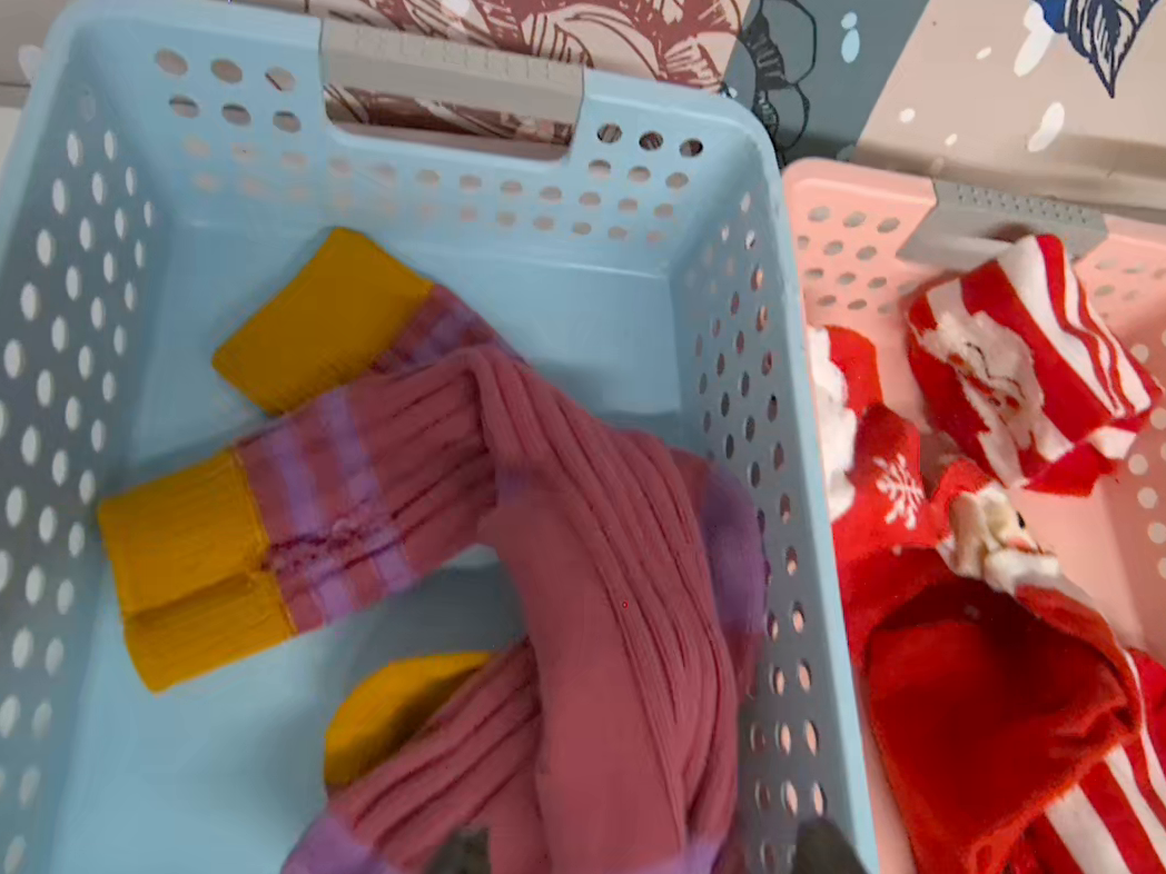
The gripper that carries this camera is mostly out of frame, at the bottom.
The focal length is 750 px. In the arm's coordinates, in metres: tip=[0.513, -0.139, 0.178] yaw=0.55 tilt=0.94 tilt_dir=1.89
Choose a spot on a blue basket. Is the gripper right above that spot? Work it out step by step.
Blue basket: at (55, 826)
Going straight down, the gripper lands at: (481, 824)
Gap right in the image: about -0.113 m
Gap up in the image: about 0.001 m
Image right, in the arm's axes = (cos(yaw), sin(yaw)) = (cos(0.55), sin(0.55)) = (0.853, 0.523)
Image up, in the arm's axes = (-sin(yaw), cos(yaw)) = (-0.523, 0.853)
Move = gap right * image right + gap up * image up = -0.113 * (0.853, 0.523) + 0.001 * (-0.523, 0.853) = (-0.097, -0.058) m
Target = tip + move = (0.513, -0.139) + (-0.097, -0.058) = (0.416, -0.197) m
Distance to move = sqrt((-0.097)^2 + (-0.058)^2) = 0.113 m
Lined up (within 0.02 m)? 0.113 >= 0.02, so no
